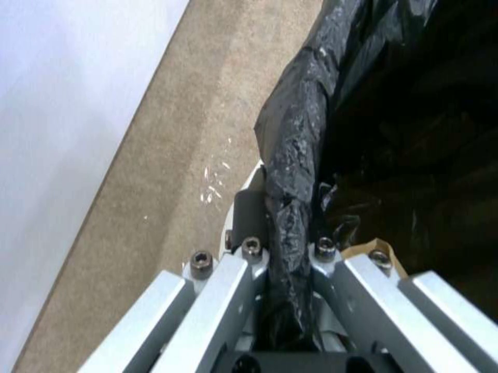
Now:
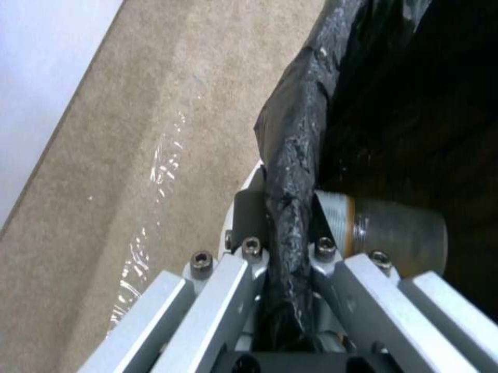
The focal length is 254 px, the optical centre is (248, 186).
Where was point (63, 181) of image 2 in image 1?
[122, 201]
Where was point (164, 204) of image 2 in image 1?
[212, 224]
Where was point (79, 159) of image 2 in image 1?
[135, 181]
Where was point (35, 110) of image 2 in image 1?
[101, 137]
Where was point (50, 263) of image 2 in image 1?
[110, 279]
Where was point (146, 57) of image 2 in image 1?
[194, 83]
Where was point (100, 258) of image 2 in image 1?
[154, 275]
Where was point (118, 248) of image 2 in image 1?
[170, 266]
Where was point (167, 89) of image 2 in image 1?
[214, 112]
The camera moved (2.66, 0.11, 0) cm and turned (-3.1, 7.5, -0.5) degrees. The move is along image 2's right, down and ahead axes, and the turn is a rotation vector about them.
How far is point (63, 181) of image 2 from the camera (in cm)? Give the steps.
In image 1: (122, 201)
Lens distortion: small
Without the rotation = (122, 201) rotated by (3.1, -7.5, 0.5) degrees = (78, 187)
Shift in x = 78 - 63 = 15 px
Pixels from centre = 78 - 248 = -170 px
Depth = (focal length * move right - pixels from centre * move ahead) / shift = (254 * 2.66 - (-170) * 0) / 15 = (675.64 - 0) / 15 = 675.64 / 15 = 45.0 cm
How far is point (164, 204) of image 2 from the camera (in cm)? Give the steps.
In image 1: (212, 224)
Lens distortion: small, but non-square pixels can throw off triangulation
Depth by eye ≈ 47.4 cm
